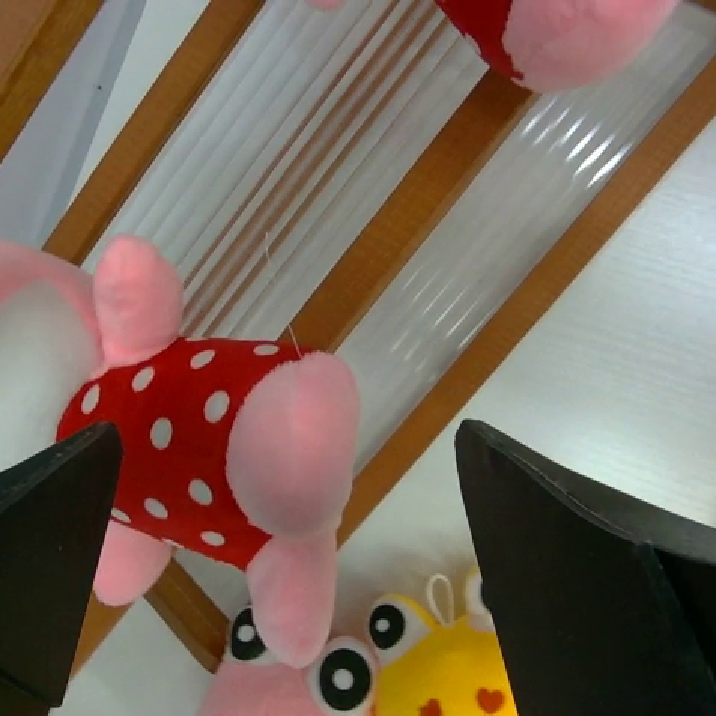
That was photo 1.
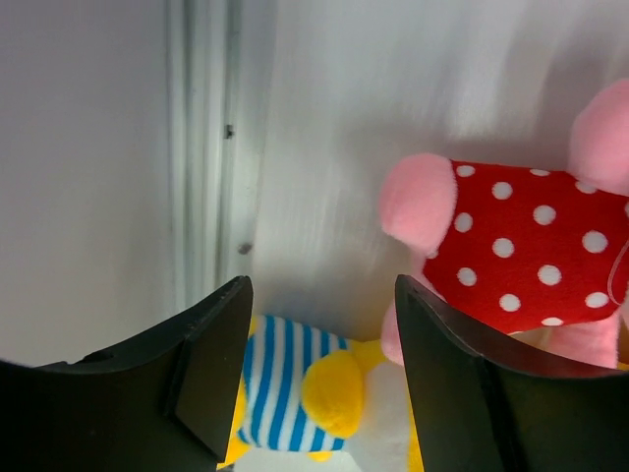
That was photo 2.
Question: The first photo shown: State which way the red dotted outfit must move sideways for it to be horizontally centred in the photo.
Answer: right

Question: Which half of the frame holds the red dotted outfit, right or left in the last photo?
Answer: right

